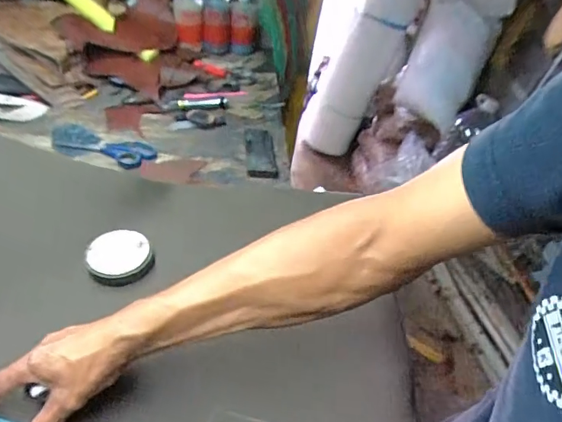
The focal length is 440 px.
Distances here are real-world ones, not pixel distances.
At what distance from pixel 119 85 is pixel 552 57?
53.77 inches

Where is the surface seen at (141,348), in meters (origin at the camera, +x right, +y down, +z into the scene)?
(-0.121, 0.120, 0.384)

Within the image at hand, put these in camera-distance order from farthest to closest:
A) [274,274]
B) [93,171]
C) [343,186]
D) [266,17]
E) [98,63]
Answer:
[343,186], [266,17], [98,63], [93,171], [274,274]

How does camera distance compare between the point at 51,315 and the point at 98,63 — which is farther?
the point at 98,63

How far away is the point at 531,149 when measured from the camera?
0.25 m

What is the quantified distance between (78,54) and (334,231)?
2.853 feet

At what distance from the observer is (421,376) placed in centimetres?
155.1

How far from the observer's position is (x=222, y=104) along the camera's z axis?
1.00 metres

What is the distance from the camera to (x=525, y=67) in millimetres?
1684

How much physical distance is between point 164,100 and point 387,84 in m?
1.52

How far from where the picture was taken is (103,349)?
37.7cm

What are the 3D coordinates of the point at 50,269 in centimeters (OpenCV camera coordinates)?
(-34.8, 8.9, 66.6)

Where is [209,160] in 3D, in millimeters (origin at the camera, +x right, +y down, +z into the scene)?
(-130, -91, 801)

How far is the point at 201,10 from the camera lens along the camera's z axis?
111.7 cm

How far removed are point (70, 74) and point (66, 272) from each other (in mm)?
465

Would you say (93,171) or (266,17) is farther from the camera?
(266,17)

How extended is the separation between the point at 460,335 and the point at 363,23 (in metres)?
1.43

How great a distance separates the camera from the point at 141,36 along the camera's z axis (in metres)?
1.12

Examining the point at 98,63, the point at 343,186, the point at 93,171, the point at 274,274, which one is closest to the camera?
the point at 274,274

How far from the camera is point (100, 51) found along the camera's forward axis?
39.61 inches

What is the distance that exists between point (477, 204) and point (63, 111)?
833 mm

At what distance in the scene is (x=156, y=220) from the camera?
683 millimetres

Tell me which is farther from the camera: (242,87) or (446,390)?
(446,390)
